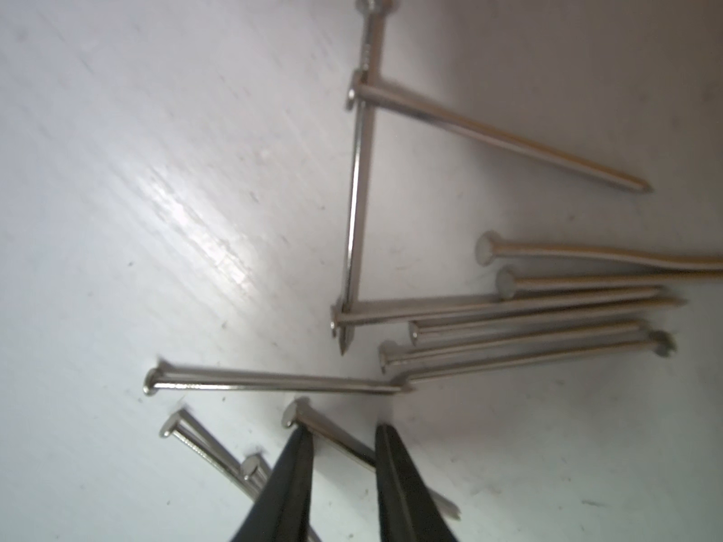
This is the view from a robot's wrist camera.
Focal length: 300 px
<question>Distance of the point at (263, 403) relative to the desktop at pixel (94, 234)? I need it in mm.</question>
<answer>54 millimetres</answer>
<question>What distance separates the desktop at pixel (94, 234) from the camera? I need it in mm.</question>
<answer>63 millimetres</answer>
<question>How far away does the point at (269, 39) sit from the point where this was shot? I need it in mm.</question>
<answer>54 millimetres</answer>
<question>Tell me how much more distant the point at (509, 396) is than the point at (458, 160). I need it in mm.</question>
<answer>21 millimetres</answer>
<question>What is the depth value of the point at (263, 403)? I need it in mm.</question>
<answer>79 millimetres</answer>
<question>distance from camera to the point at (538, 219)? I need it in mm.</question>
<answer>69 millimetres</answer>
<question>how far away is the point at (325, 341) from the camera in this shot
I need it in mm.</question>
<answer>75 millimetres</answer>
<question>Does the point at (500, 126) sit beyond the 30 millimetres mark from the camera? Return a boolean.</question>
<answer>true</answer>
